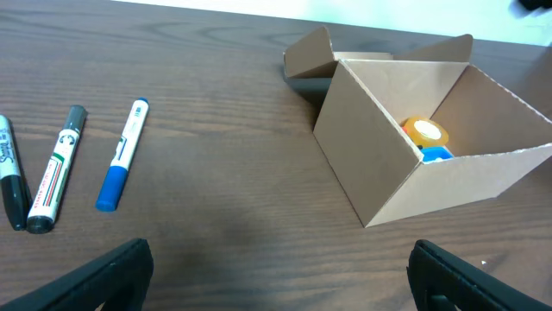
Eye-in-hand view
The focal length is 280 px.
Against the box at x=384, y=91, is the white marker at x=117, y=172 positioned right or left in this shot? left
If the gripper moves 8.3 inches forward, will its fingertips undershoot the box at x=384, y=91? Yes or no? yes
